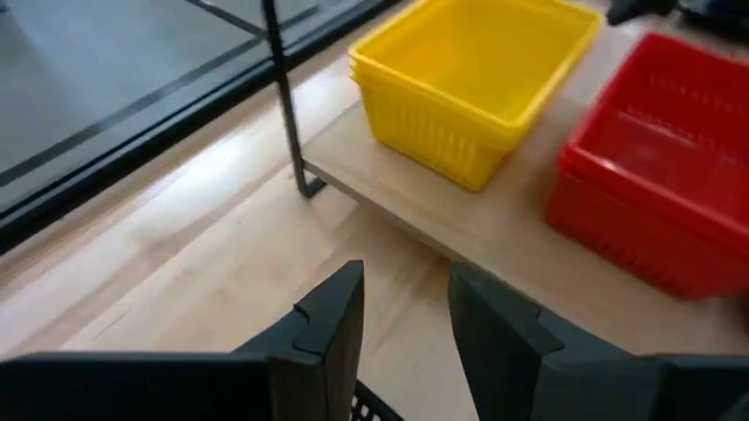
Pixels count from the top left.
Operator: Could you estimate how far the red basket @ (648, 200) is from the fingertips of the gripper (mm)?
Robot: 156 mm
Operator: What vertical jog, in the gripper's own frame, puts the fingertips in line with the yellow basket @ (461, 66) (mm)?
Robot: up by 64 mm
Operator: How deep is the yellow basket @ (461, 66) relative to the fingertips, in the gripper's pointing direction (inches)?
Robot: 9.9 in
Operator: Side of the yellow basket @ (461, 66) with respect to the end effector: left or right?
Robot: right
